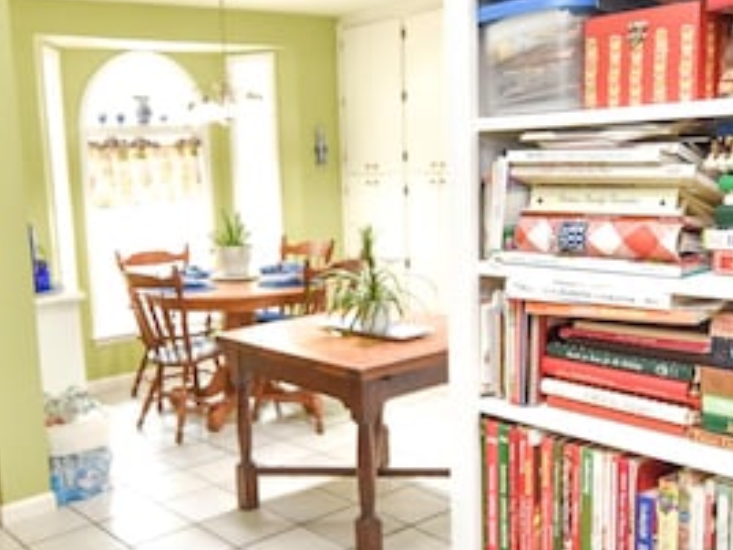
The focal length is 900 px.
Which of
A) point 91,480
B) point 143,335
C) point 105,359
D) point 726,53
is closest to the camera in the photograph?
point 726,53

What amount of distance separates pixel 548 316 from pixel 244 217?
5.01 meters

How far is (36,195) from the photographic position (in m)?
5.11

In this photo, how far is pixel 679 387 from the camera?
1331 millimetres

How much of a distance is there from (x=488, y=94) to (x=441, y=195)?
166 inches

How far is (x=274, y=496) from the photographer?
3856 millimetres

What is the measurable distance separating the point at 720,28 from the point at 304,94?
200 inches

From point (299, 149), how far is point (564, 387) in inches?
195

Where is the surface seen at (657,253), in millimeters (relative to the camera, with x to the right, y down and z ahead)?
(397, -29, 1301)

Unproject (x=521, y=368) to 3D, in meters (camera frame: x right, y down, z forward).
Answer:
(0.25, 0.15, 1.50)

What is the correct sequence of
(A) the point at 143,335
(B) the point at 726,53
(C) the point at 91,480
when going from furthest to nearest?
(A) the point at 143,335 > (C) the point at 91,480 > (B) the point at 726,53

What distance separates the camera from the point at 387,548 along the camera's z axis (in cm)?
334

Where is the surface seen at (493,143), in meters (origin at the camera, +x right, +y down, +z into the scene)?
(0.21, -0.22, 1.54)

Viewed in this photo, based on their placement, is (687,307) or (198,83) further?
(198,83)

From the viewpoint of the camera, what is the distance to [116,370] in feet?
18.8

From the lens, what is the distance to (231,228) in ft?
16.8

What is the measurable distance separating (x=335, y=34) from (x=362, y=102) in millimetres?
535

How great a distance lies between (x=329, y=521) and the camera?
3.60m

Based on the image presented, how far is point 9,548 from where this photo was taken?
10.9 ft

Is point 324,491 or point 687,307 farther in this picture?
point 324,491

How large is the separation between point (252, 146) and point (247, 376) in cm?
299

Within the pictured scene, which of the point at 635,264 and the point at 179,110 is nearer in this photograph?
the point at 635,264

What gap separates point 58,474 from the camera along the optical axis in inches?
146
